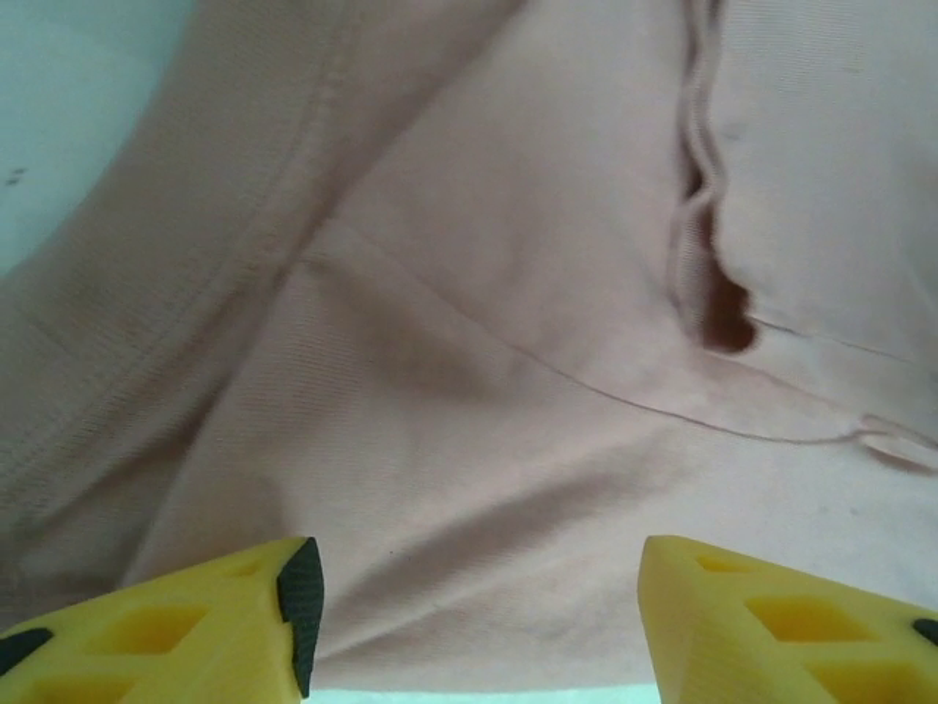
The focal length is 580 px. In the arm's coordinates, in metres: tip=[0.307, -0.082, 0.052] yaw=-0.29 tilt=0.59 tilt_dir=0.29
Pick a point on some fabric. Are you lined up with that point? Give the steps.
Fabric: at (362, 314)
Going straight down, the gripper lands at: (408, 503)
Gap right in the image ≈ -0.009 m
Gap up in the image ≈ 0.040 m
Image right, in the arm's axes = (cos(yaw), sin(yaw)) = (cos(-0.29), sin(-0.29)) = (0.958, -0.286)
Image up, in the arm's axes = (-sin(yaw), cos(yaw)) = (0.286, 0.958)
Move = gap right × image right + gap up × image up = -0.009 × (0.958, -0.286) + 0.040 × (0.286, 0.958) = (0.003, 0.041) m
Target = tip + move = (0.307, -0.082) + (0.003, 0.041) = (0.310, -0.041) m
Distance to move = √(0.003² + 0.041²) = 0.041 m
Lined up (within 0.02 m)? 0.041 ≥ 0.02, so no
